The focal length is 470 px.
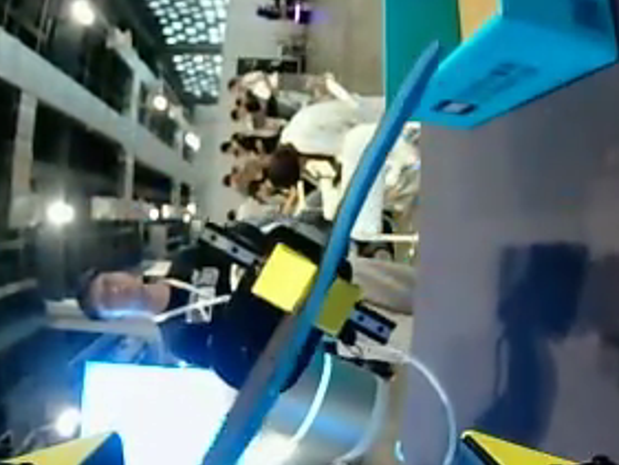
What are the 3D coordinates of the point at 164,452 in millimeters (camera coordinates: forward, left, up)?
(1718, 609, -917)

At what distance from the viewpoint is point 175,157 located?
24.853 feet

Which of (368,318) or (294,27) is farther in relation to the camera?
(294,27)

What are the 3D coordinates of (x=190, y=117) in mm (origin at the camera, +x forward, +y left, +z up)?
(7620, 2017, 1988)

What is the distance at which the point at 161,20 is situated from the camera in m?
7.322

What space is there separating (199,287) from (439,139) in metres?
1.070

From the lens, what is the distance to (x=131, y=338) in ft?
20.654

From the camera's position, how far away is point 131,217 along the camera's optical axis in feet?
23.609

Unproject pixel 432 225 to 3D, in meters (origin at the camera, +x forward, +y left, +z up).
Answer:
(0.851, -0.231, 0.014)

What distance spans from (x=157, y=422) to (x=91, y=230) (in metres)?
6.045

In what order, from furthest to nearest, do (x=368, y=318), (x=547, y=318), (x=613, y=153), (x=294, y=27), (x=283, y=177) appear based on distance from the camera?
1. (x=294, y=27)
2. (x=283, y=177)
3. (x=547, y=318)
4. (x=613, y=153)
5. (x=368, y=318)

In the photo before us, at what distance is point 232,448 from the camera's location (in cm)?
14.6

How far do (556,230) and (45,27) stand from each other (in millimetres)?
7136

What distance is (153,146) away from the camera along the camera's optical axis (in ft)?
24.559

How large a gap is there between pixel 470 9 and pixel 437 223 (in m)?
0.388

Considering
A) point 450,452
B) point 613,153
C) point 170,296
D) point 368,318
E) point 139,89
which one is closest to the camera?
point 368,318

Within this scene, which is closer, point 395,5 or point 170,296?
point 395,5

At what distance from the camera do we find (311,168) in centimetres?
248.9

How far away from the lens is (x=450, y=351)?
0.740 meters

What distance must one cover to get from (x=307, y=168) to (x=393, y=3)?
179.1cm

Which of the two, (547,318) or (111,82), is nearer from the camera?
(547,318)

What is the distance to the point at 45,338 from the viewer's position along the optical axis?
5.828 metres

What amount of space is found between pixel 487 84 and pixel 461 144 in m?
0.246
